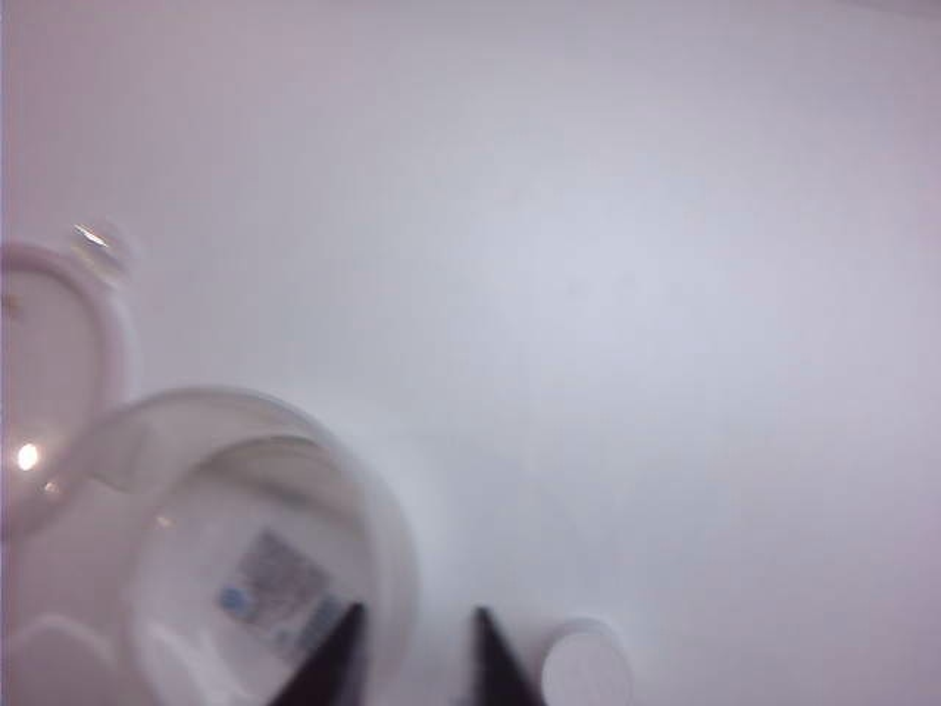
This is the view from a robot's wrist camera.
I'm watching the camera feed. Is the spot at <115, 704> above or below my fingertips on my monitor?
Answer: below
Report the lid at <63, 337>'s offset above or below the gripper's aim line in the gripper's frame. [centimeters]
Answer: 10.2 down
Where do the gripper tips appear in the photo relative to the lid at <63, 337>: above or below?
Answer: below
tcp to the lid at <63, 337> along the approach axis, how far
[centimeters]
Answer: 24.6
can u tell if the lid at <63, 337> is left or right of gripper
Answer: left
